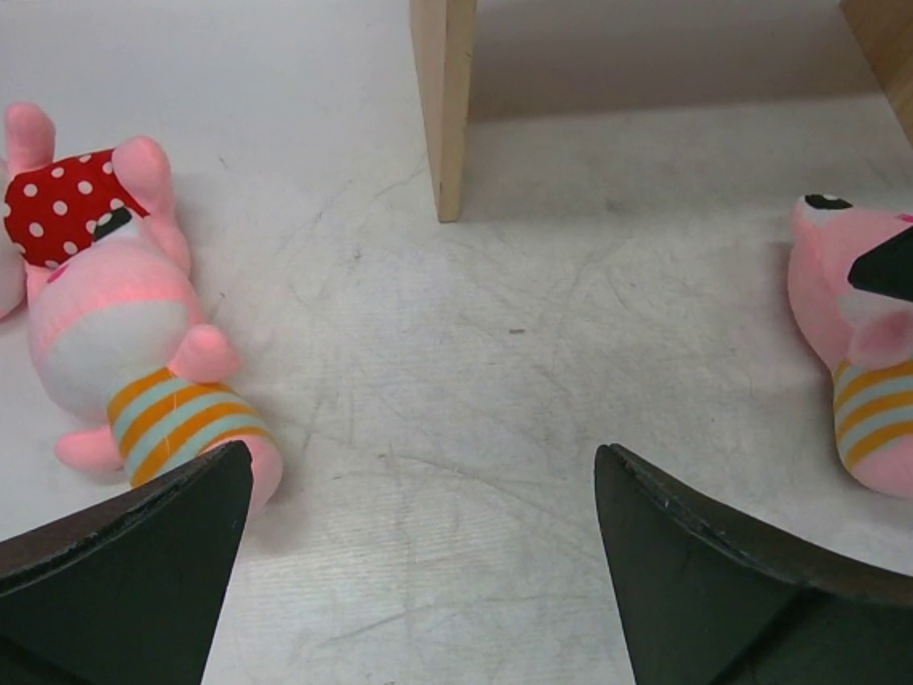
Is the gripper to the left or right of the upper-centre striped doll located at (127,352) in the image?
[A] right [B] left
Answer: A
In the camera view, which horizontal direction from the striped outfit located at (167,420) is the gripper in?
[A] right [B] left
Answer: A
